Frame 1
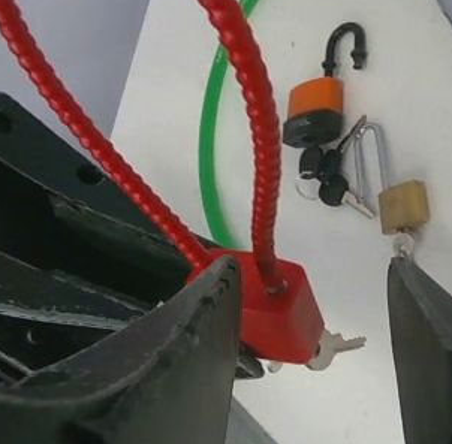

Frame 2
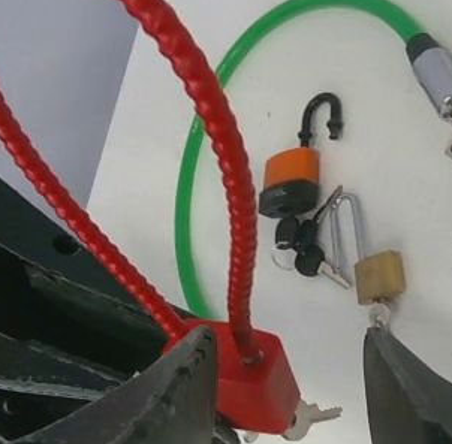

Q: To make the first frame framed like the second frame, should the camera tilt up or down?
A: Up.
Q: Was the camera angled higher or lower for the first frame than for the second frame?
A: Lower.
